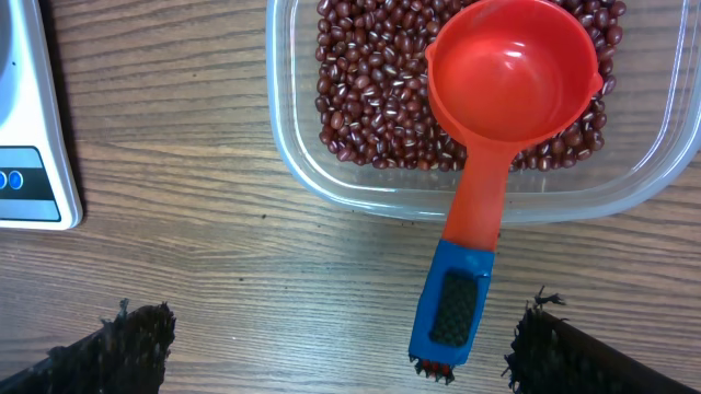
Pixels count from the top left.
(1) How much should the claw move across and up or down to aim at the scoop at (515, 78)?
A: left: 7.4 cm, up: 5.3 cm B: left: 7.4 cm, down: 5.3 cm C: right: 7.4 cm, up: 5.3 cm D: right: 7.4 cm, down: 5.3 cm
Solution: C
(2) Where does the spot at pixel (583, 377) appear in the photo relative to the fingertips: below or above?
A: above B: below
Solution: B
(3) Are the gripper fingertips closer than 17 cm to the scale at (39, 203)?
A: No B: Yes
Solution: A
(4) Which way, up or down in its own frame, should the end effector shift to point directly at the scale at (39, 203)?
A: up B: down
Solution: B
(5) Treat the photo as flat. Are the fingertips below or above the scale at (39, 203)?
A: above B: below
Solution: B
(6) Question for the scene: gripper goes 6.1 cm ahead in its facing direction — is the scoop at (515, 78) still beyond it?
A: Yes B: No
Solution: A
